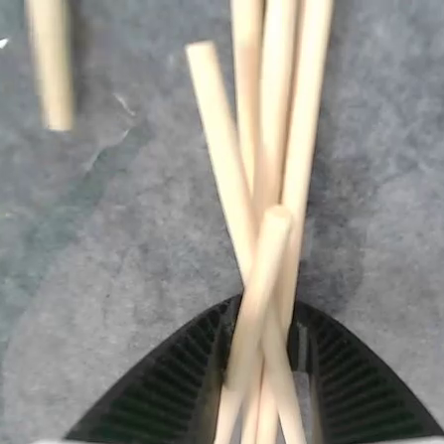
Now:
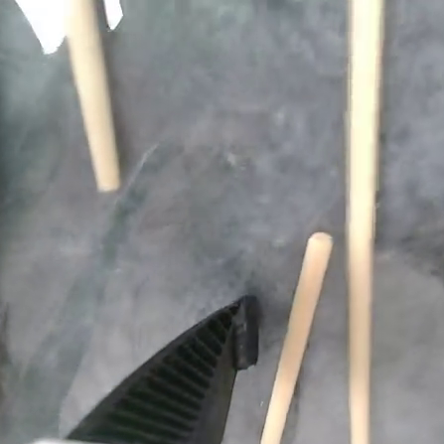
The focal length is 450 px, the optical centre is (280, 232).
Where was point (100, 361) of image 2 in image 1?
out of view
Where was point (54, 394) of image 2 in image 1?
out of view
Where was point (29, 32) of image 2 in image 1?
out of view
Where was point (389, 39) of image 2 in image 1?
out of view
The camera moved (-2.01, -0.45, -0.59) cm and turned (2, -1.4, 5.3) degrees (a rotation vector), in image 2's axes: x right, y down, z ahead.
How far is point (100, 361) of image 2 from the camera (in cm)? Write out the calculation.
In image 1: out of view, so can't triangulate
Depth ≈ 13.3 cm
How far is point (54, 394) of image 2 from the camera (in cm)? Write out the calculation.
In image 1: out of view, so can't triangulate
Depth ≈ 14.0 cm
